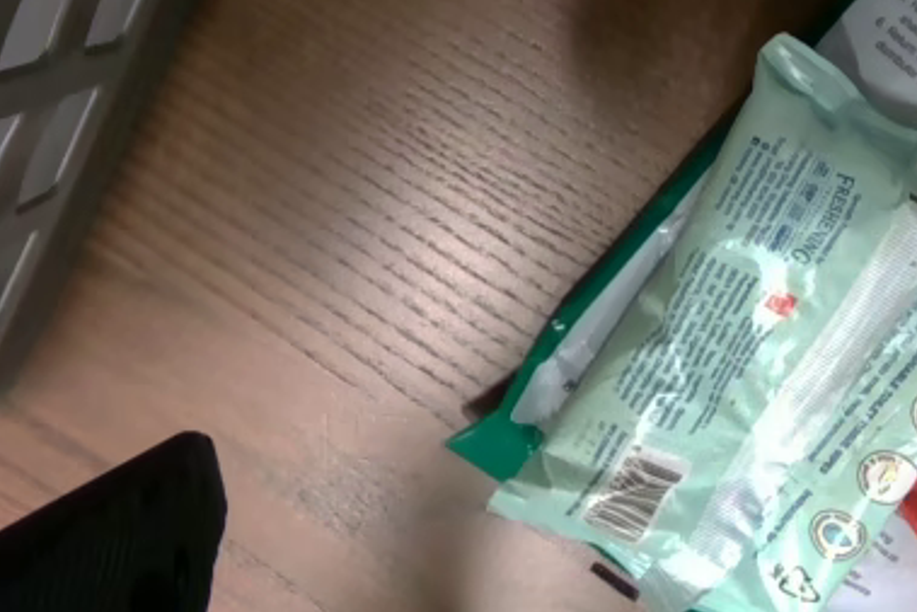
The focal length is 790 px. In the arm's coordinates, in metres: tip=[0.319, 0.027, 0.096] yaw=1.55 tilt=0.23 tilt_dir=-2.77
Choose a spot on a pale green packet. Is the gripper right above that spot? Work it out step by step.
Pale green packet: pixel (821, 337)
Going straight down, the gripper lands at: (601, 231)
Offset right in the picture: about 0.048 m
Offset up in the picture: about -0.012 m
Picture right, in the arm's axes = (cos(yaw), sin(yaw)) = (cos(1.55), sin(1.55)) = (0.021, 1.000)
Picture up, in the arm's axes = (-sin(yaw), cos(yaw)) = (-1.000, 0.021)
Move = offset right * picture right + offset up * picture up = 0.048 * (0.021, 1.000) + (-0.012) * (-1.000, 0.021) = (0.013, 0.048) m
Target = tip + move = (0.319, 0.027) + (0.013, 0.048) = (0.332, 0.075) m
Length of the move = sqrt(0.013^2 + 0.048^2) = 0.050 m
Lined up (within 0.02 m)? 0.050 >= 0.02, so no
